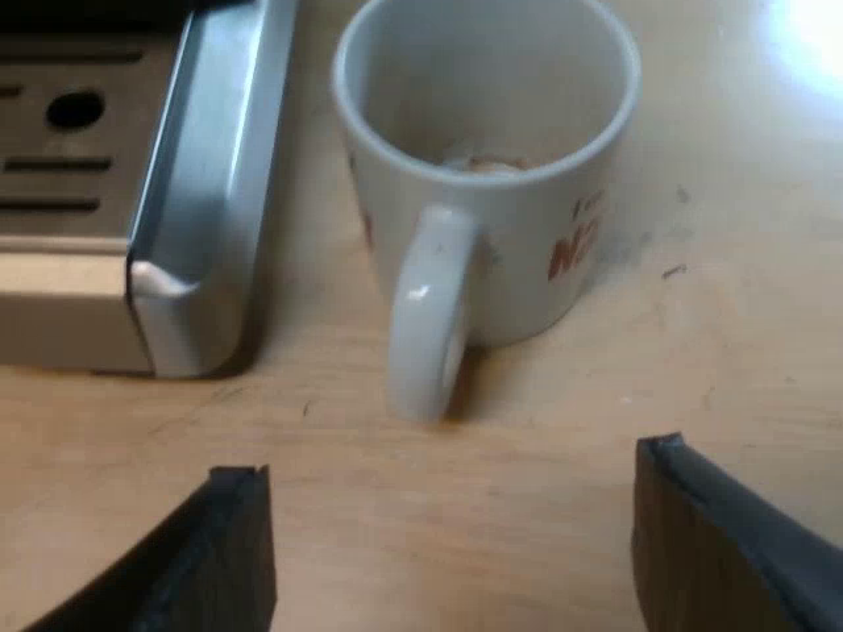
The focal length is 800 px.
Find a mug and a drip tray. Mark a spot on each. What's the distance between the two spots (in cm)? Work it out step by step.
Mug: pixel (527, 262), depth ≈ 23.5 cm
Drip tray: pixel (211, 198), depth ≈ 25.3 cm
Offset in the image plane ≈ 9.9 cm
Depth offset = 25.3 - 23.5 = 1.8 cm
Total distance = √(offset in the image plane² + depth offset²) = √(9.9² + 1.8²) = 10.1 cm
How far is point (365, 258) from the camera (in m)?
0.306
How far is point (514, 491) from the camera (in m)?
0.264
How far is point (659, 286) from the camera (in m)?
0.299
